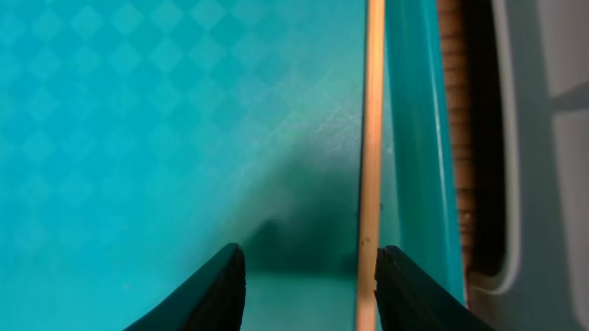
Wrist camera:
Operator: What's the left-right and up-down distance between where the gripper is pointing and the chopstick at (371, 105) in mm?
Robot: right: 23, up: 26
Operator: Along the gripper's pointing direction, would the chopstick at (371, 105) lie beyond a 40 mm advance?
Robot: Yes.
